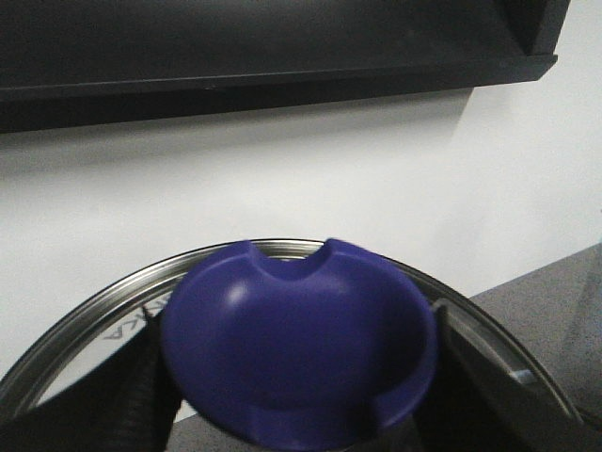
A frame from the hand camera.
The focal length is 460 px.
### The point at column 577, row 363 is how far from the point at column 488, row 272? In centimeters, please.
about 14.6 centimeters

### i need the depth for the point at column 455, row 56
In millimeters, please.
about 360 millimeters

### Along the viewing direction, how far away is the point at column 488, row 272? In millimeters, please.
about 627 millimeters

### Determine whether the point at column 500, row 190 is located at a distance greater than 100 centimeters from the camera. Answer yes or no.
no

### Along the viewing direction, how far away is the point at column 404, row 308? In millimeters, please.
about 113 millimeters

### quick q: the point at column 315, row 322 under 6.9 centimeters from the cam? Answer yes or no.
no

